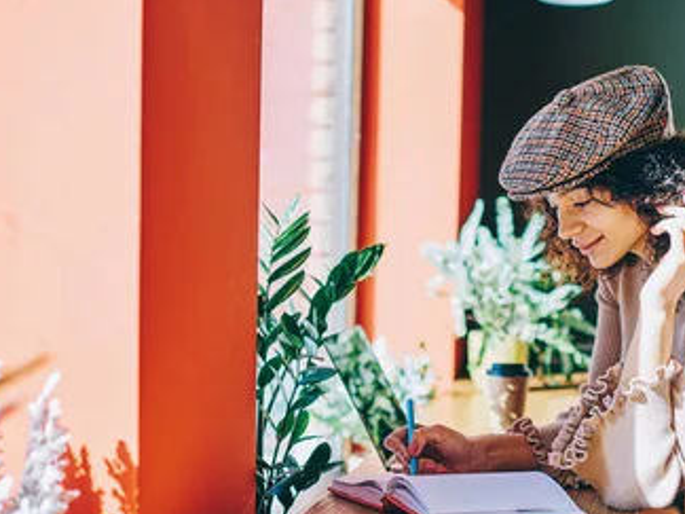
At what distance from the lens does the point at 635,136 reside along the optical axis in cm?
174

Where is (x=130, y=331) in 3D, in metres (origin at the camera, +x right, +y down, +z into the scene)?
(-0.25, 0.09, 1.40)

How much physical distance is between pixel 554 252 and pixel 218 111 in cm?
79

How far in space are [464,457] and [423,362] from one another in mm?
1216

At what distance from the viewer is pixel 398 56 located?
3923mm

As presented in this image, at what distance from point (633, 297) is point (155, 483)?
3.06ft

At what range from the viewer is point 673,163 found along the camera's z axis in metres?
1.80

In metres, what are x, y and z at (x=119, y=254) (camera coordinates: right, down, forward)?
(-0.26, 0.00, 1.39)

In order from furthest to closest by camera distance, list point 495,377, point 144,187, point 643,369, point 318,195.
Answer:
1. point 318,195
2. point 495,377
3. point 643,369
4. point 144,187

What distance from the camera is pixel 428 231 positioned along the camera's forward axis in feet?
12.8

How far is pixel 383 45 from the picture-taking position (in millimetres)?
3939

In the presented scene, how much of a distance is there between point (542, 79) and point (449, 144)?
0.72m

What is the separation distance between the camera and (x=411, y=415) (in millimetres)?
2003

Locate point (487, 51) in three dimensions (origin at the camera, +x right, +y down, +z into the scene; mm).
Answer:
(560, -794, 4444)

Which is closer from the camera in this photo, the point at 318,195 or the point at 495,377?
the point at 495,377

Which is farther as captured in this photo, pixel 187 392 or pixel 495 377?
pixel 495 377

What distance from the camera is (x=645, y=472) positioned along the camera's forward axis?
1.69 metres

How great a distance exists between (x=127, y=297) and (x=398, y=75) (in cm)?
266

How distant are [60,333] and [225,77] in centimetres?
47

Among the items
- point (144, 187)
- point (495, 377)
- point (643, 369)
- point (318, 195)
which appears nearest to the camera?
point (144, 187)

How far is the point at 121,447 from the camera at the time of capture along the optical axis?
1.41 meters

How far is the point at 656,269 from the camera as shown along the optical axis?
1.74 m

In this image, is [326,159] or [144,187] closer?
[144,187]
